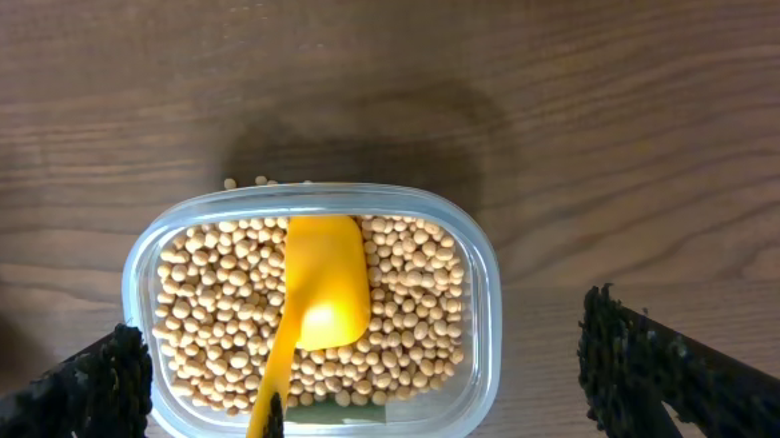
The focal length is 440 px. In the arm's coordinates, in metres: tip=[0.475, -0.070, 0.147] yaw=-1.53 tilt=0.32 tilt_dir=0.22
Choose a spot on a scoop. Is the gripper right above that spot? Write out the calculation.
Scoop: pixel (327, 299)
Spot straight below the gripper: (362, 246)
Error right in the picture ≈ -0.014 m
Error up in the picture ≈ -0.018 m
Picture right, in the arm's axes = (cos(yaw), sin(yaw)) = (cos(-1.53), sin(-1.53)) = (0.041, -0.999)
Picture up, in the arm's axes = (-sin(yaw), cos(yaw)) = (0.999, 0.041)
Move = error right × picture right + error up × picture up = -0.014 × (0.041, -0.999) + (-0.018) × (0.999, 0.041) = (-0.019, 0.013) m
New position = tip + move = (0.475, -0.070) + (-0.019, 0.013) = (0.456, -0.057) m
Distance to move = √((-0.019)² + 0.013²) = 0.023 m
Lined up (within 0.02 m)? 0.023 ≥ 0.02, so no
